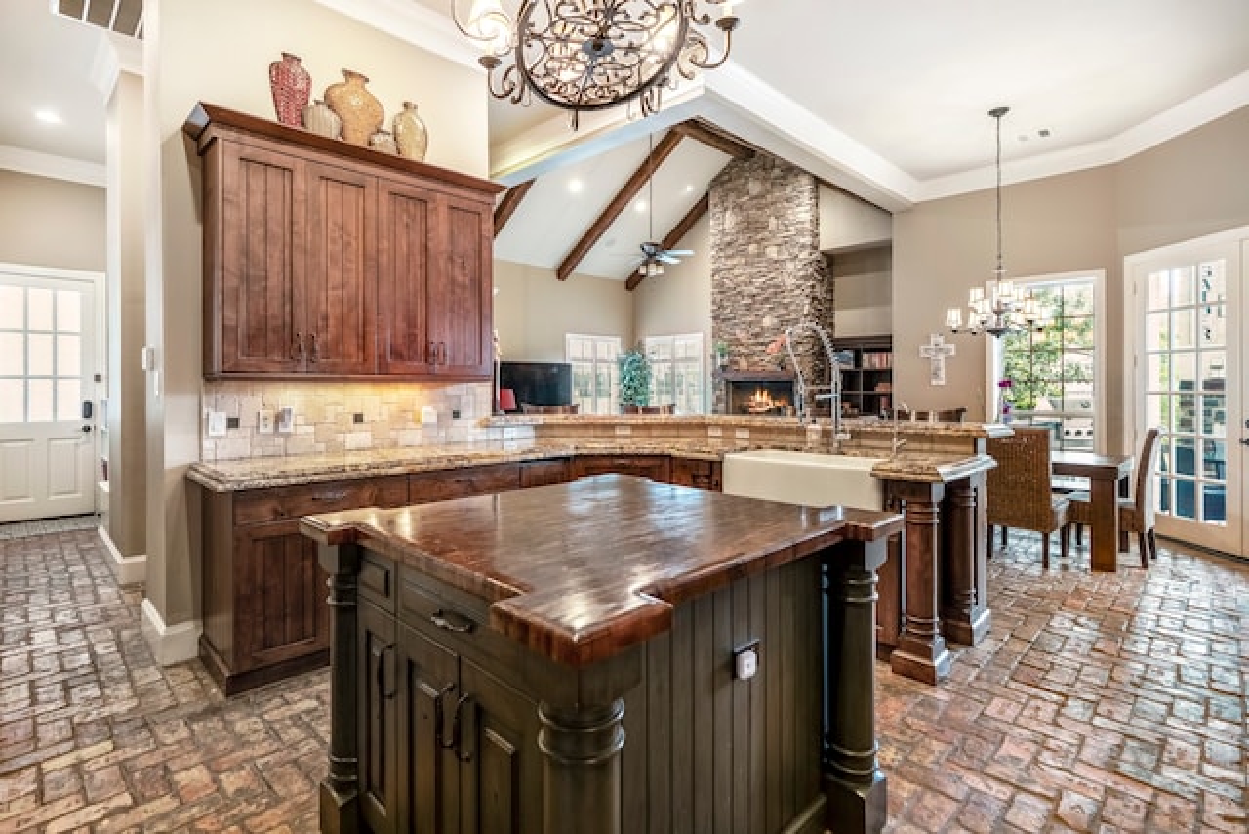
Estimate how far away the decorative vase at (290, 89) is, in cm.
316.6
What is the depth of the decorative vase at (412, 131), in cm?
353.9
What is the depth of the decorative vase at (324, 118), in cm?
318.8
